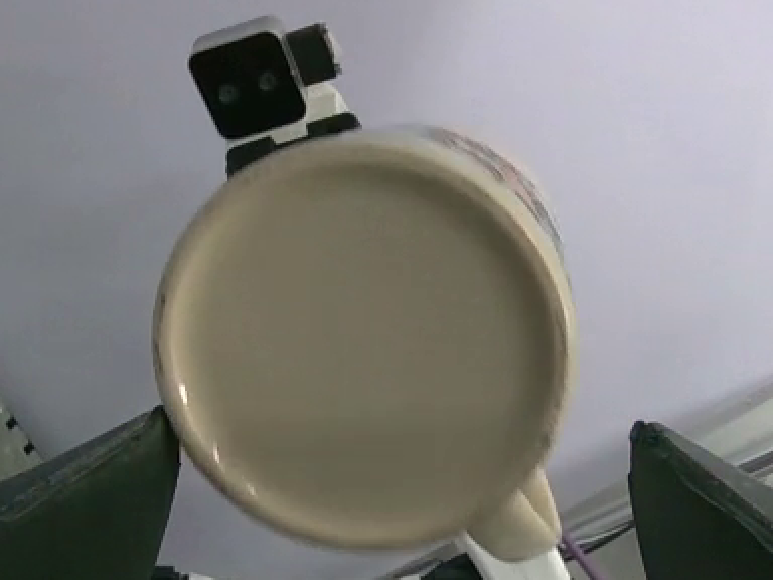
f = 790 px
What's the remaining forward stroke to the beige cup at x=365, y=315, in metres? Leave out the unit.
0.009
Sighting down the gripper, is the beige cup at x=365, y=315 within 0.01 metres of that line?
No.
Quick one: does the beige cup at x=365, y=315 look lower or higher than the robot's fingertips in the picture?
Higher.
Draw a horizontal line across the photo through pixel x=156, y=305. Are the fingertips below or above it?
Below.
